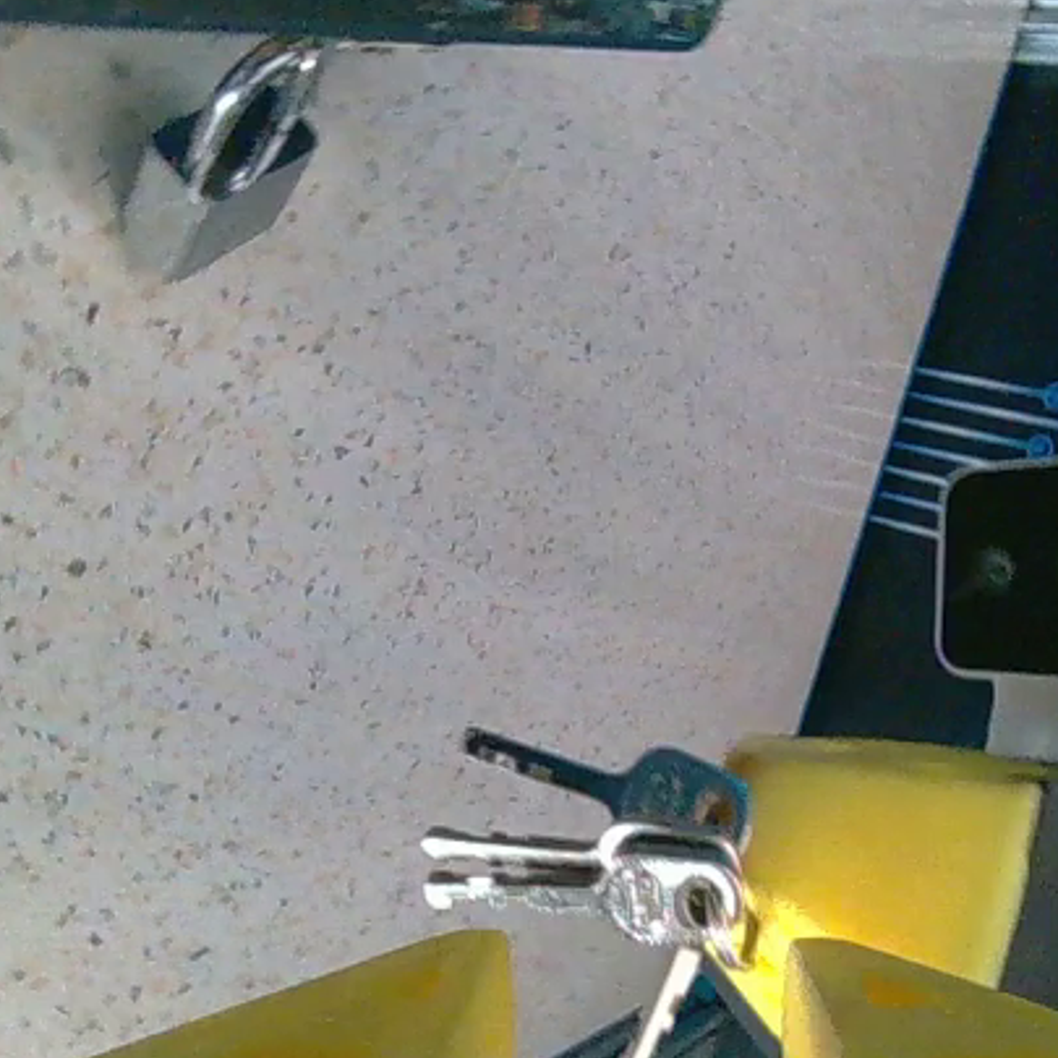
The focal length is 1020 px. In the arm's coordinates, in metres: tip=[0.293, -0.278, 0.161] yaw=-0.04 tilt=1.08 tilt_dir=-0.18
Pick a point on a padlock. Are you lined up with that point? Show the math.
Padlock: pixel (202, 199)
Spot straight below the gripper: left of the picture
Error right in the picture ~ 0.068 m
Error up in the picture ~ 0.045 m
Picture right, in the arm's axes = (cos(yaw), sin(yaw)) = (cos(-0.04), sin(-0.04)) = (0.999, -0.040)
Picture up, in the arm's axes = (-sin(yaw), cos(yaw)) = (0.040, 0.999)
Move = error right * picture right + error up * picture up = 0.068 * (0.999, -0.040) + 0.045 * (0.040, 0.999) = (0.070, 0.042) m
Target = tip + move = (0.293, -0.278) + (0.070, 0.042) = (0.363, -0.236) m
Distance to move = sqrt(0.070**2 + 0.042**2) = 0.082 m
Lined up (within 0.02 m)? 0.082 >= 0.02, so no
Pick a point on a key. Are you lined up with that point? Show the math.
Key: pixel (581, 865)
Spot straight below the gripper: left of the picture
Error right in the picture ~ 0.017 m
Error up in the picture ~ -0.010 m
Picture right, in the arm's axes = (cos(yaw), sin(yaw)) = (cos(-0.04), sin(-0.04)) = (0.999, -0.040)
Picture up, in the arm's axes = (-sin(yaw), cos(yaw)) = (0.040, 0.999)
Move = error right * picture right + error up * picture up = 0.017 * (0.999, -0.040) + (-0.010) * (0.040, 0.999) = (0.017, -0.011) m
Target = tip + move = (0.293, -0.278) + (0.017, -0.011) = (0.310, -0.289) m
Distance to move = sqrt(0.017**2 + (-0.011)**2) = 0.02025 m
Lined up (within 0.02 m)? 0.02025 >= 0.02, so no
